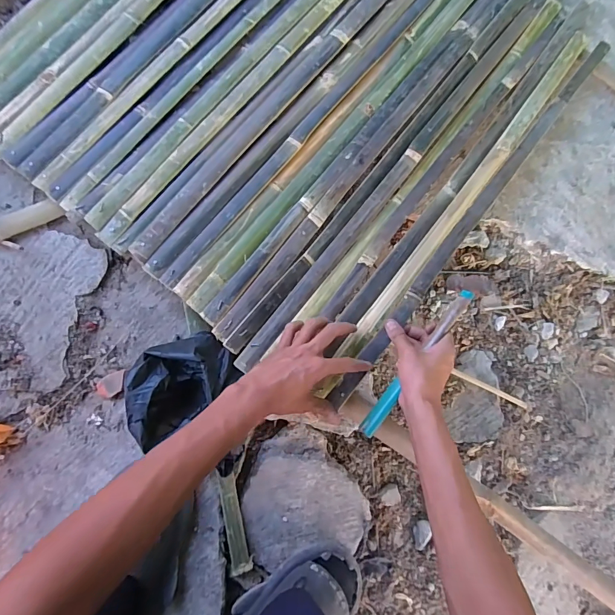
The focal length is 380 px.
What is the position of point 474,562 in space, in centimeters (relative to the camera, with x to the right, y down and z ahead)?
(17.1, 26.1, 39.2)

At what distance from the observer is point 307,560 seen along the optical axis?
0.57m

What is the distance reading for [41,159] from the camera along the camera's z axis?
604 mm

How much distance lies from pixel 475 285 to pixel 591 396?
0.38 m

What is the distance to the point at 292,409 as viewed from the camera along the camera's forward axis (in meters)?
0.47

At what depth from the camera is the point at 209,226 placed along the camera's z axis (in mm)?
599

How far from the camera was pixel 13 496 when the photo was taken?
569mm

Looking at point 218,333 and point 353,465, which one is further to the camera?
point 353,465

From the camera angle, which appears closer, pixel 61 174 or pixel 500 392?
pixel 61 174

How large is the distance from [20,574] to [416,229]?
0.61m

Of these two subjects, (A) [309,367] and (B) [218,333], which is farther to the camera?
(B) [218,333]

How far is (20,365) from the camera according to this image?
0.60m

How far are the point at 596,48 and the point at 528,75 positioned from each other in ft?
0.66

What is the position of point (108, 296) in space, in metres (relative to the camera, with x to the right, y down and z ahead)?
(-0.328, -0.017, 0.629)

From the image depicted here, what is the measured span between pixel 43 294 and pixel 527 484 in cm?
89.0

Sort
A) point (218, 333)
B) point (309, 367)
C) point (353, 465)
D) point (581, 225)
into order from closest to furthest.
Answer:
point (309, 367) → point (218, 333) → point (353, 465) → point (581, 225)

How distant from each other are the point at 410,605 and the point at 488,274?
58.3 cm

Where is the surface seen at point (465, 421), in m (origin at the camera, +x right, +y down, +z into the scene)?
(0.277, 0.201, 0.669)

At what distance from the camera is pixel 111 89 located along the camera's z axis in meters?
0.63

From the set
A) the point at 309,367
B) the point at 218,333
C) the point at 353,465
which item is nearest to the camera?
the point at 309,367

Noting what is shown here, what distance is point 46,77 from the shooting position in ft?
2.05

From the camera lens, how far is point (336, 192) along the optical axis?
0.62 m

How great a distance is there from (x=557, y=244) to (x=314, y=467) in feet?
1.98
